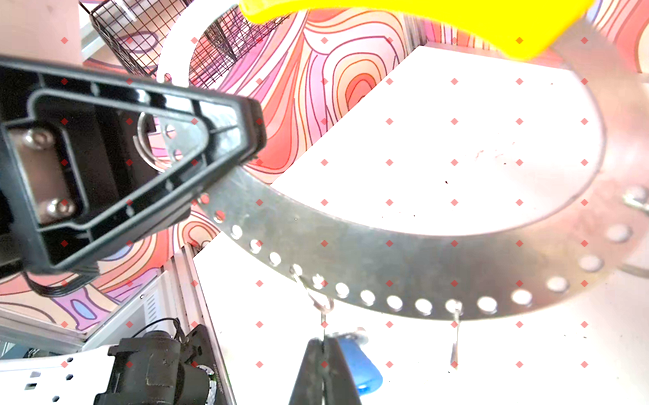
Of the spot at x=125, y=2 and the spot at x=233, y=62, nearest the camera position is the spot at x=125, y=2.
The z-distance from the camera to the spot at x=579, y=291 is 6.8 centimetres.
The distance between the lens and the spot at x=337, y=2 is 6.7 centimetres.
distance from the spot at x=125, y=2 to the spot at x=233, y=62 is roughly 17.1 centimetres
